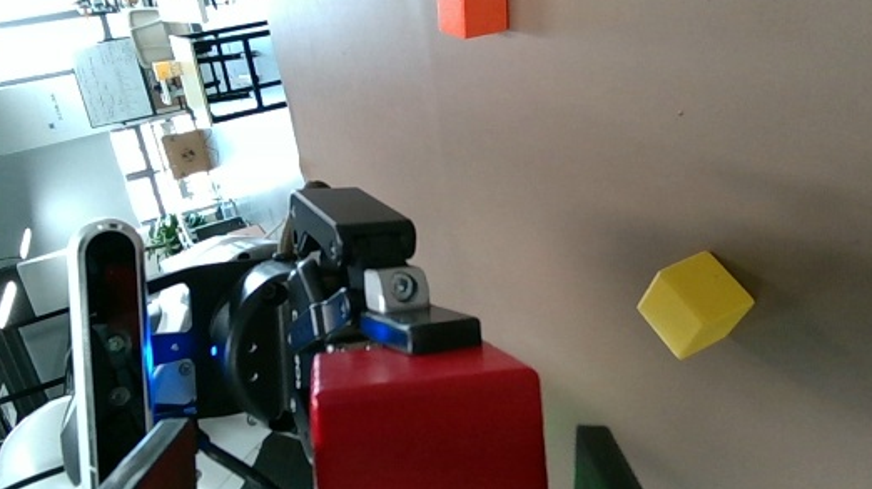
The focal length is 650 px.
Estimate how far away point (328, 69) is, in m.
1.160
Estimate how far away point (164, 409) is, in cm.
26.5
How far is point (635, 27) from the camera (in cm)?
47.0
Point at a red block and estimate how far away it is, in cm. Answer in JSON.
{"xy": [428, 448], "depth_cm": 14.9}
